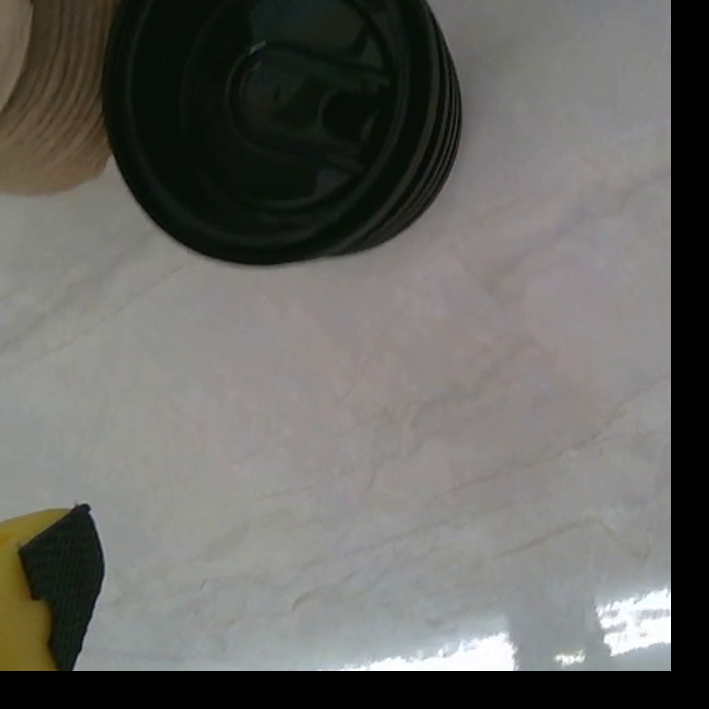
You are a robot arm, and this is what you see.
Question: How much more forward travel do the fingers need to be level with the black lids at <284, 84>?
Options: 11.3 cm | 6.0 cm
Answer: 11.3 cm

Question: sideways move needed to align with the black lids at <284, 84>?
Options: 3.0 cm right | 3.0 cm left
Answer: 3.0 cm left

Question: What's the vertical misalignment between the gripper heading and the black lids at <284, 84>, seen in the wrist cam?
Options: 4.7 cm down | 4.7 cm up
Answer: 4.7 cm up

